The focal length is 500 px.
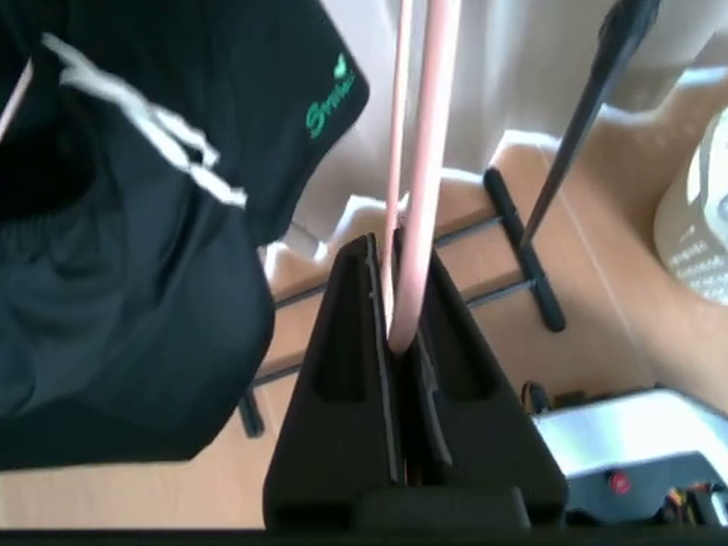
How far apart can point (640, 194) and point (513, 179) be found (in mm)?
289

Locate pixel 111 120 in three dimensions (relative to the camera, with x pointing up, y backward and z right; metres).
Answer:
(0.099, -0.314, -0.164)

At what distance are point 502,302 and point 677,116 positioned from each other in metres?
0.61

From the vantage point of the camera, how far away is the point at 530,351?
1145 millimetres

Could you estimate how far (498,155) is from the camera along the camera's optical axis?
1.24 meters

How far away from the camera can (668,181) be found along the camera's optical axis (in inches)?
45.88

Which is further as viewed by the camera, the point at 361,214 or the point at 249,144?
the point at 361,214

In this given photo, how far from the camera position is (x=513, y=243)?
119.3 cm

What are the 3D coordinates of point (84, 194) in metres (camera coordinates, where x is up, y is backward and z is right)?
(0.050, -0.309, -0.180)

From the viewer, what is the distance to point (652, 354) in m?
1.10

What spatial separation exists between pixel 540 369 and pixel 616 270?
0.936 ft

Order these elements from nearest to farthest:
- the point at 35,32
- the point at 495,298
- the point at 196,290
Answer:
the point at 35,32
the point at 196,290
the point at 495,298

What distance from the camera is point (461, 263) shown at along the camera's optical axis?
1216 millimetres

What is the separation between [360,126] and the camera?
82.9cm

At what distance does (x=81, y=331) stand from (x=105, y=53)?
18.1cm

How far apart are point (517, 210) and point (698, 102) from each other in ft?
1.62

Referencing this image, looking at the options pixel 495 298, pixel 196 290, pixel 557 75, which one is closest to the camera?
pixel 196 290

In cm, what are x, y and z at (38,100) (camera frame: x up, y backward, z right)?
(10.7, -29.8, -20.3)

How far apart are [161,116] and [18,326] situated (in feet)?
0.55

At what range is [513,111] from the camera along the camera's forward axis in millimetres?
1029

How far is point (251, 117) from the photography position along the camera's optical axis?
18.35 inches

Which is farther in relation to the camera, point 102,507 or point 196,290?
point 102,507

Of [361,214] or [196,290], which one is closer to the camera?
[196,290]
